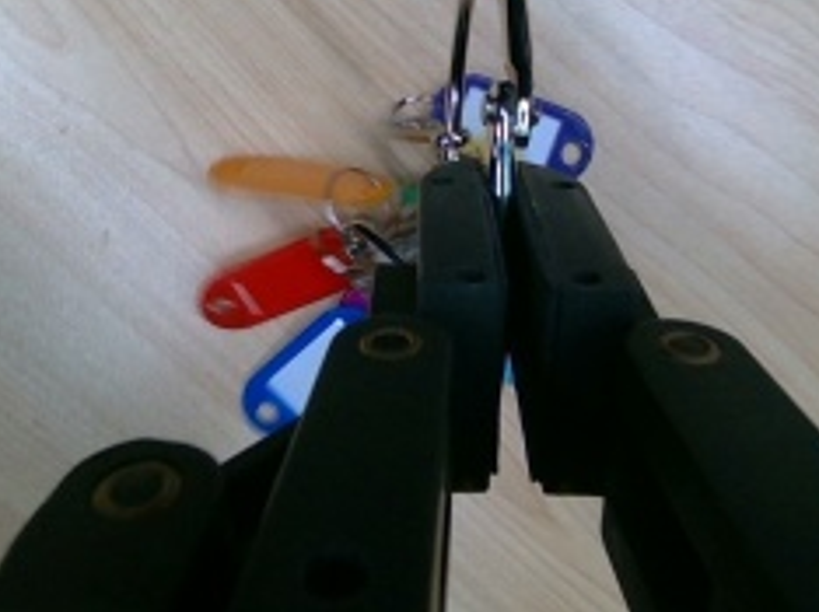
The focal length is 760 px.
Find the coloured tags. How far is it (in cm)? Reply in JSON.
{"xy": [274, 281], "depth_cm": 20.6}
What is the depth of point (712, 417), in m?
0.063
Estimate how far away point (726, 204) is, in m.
0.228
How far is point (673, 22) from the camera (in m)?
0.217
